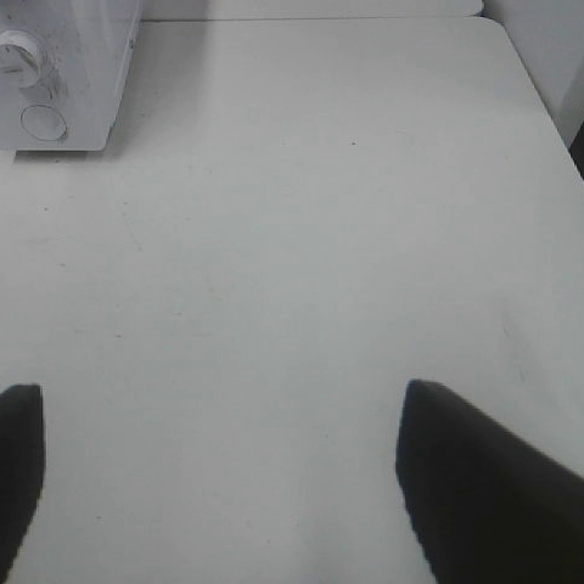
Q: Suppose a camera move to centre the knob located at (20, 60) is too large. Which side of centre will the knob end up on, left or right?
A: right
Q: Counting pixel columns from the left edge, does the knob come before the middle column?
A: yes
Q: Where would the round button located at (44, 122) land, bottom or top, once the image is given a quarter-turn clockwise?
A: top
Q: If the gripper moved a little to the left in this view, would it get closer to the round button located at (44, 122)?
A: yes
